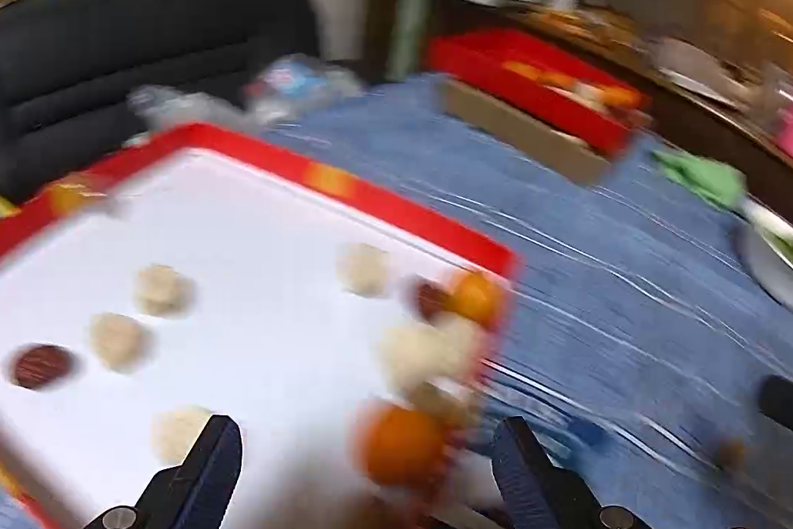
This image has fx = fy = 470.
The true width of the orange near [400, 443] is 1.3 in.
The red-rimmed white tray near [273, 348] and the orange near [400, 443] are 3.3 in apart.
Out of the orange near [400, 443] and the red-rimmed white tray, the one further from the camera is the red-rimmed white tray.
